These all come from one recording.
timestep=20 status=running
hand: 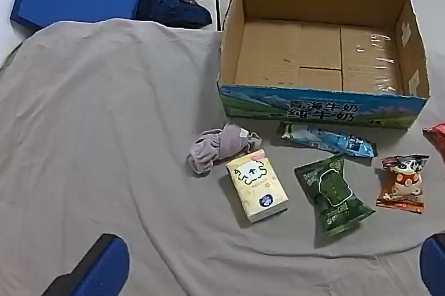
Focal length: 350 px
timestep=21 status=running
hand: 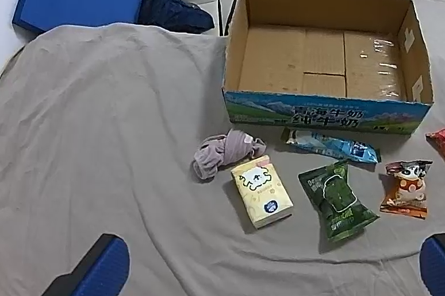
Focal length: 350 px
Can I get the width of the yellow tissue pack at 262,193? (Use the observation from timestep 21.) 0.064 m wide.
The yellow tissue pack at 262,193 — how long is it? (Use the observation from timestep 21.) About 0.098 m, I think.
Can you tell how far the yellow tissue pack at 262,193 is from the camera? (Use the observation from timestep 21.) The depth is 0.507 m.
